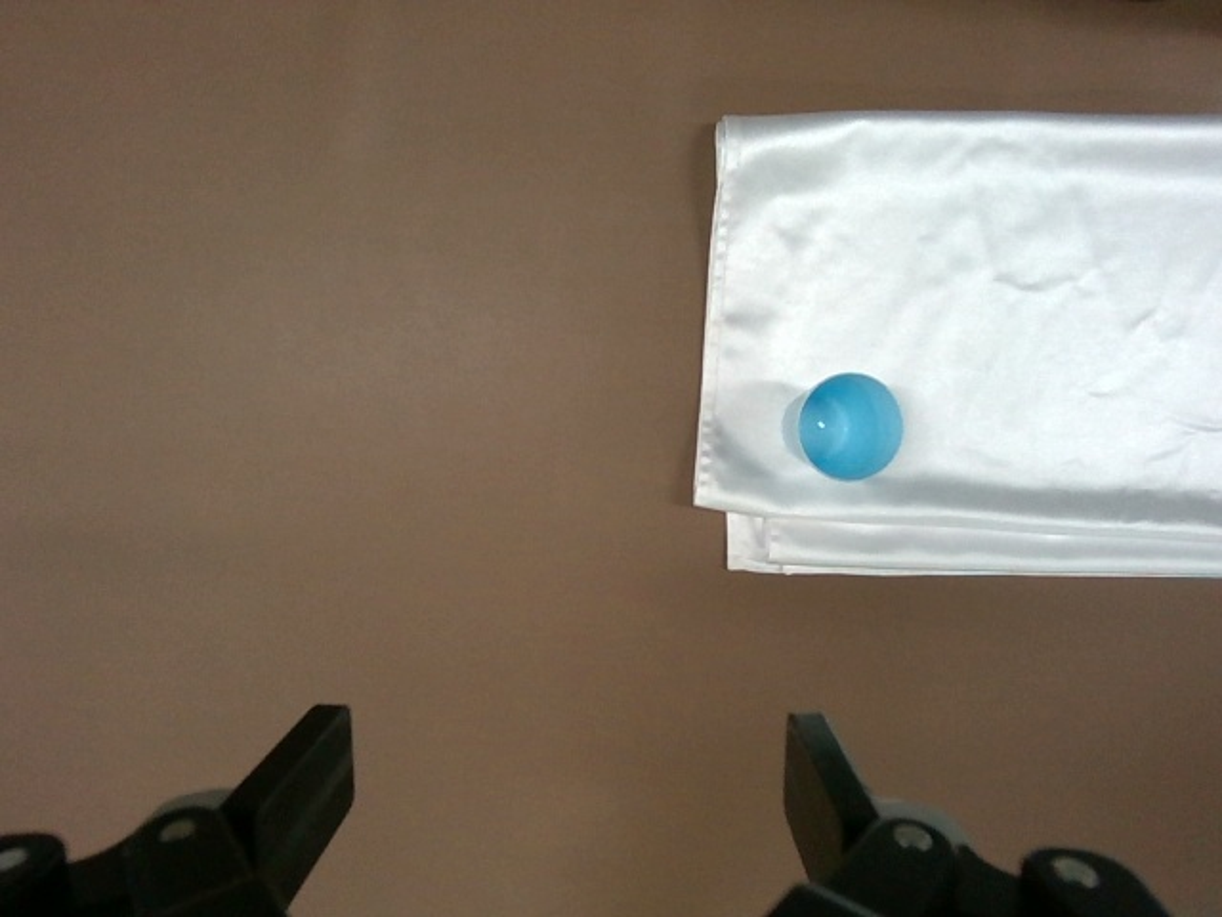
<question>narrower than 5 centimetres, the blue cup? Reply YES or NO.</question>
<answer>NO.</answer>
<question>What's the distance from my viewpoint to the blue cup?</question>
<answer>Looks like 52.9 centimetres.</answer>
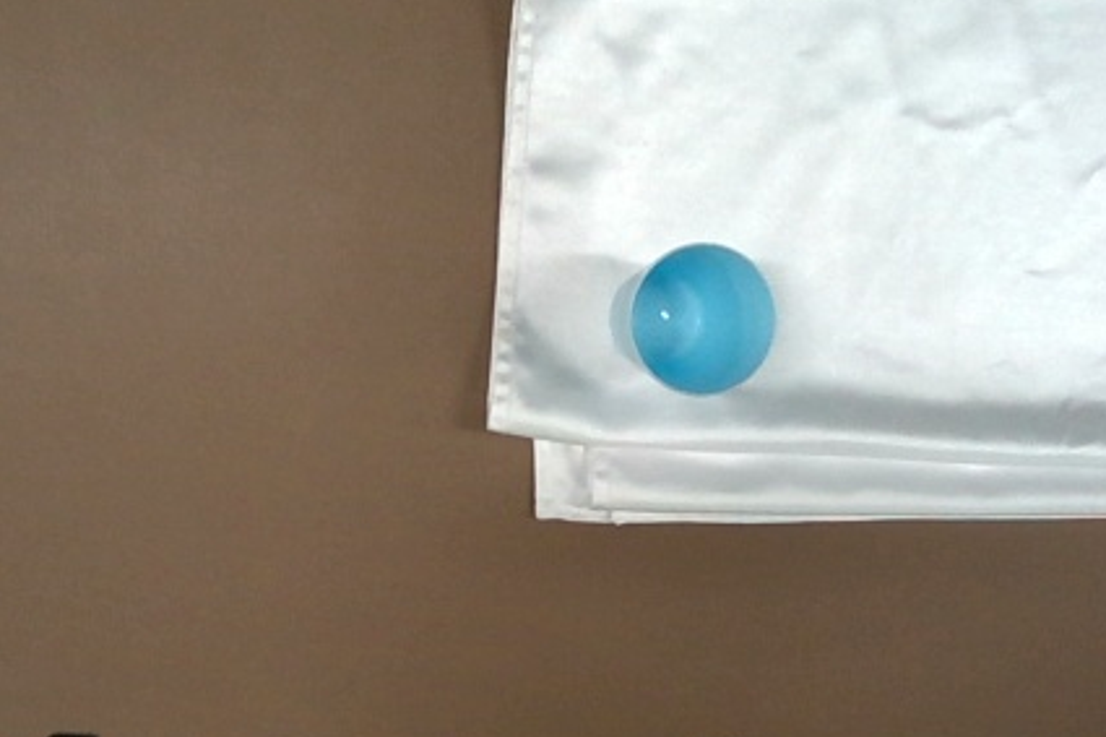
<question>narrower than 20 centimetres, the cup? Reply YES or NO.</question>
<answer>YES.</answer>
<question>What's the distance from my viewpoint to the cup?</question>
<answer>Looks like 51.1 centimetres.</answer>
